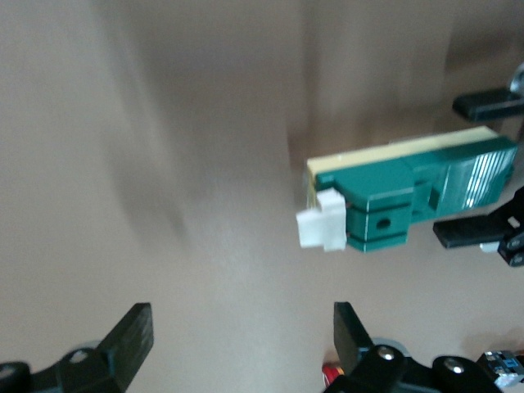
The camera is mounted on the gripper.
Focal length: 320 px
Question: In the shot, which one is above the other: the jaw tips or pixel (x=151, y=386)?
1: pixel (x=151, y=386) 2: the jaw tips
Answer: 2: the jaw tips

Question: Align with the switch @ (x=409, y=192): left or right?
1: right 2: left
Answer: 1: right

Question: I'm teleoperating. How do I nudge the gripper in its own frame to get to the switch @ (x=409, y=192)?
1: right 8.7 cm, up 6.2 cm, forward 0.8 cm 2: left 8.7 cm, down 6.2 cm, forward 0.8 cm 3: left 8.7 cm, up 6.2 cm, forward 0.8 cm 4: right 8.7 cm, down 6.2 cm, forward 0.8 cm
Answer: 1: right 8.7 cm, up 6.2 cm, forward 0.8 cm

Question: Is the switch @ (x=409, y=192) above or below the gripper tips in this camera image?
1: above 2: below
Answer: 1: above

